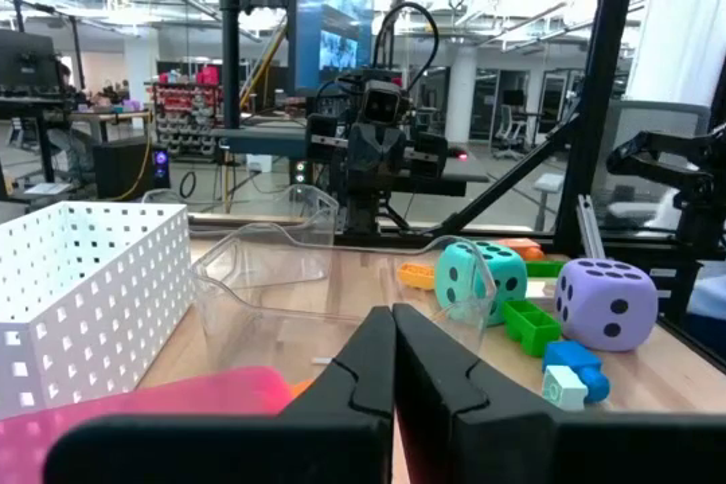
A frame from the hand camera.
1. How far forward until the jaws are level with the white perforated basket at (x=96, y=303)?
It's 7.1 inches.
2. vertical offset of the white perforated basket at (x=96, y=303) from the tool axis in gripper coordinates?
Shift 3.5 inches down.
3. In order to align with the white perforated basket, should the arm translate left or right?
For the white perforated basket, it's left.
